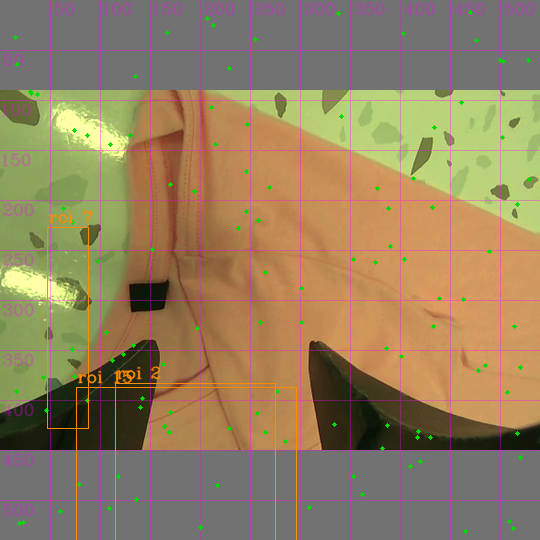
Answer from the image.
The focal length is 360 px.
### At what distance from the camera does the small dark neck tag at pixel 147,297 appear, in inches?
around 7.8 in

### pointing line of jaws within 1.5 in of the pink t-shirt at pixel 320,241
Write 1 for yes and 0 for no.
0

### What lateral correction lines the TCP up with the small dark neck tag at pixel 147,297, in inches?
2.0 in left

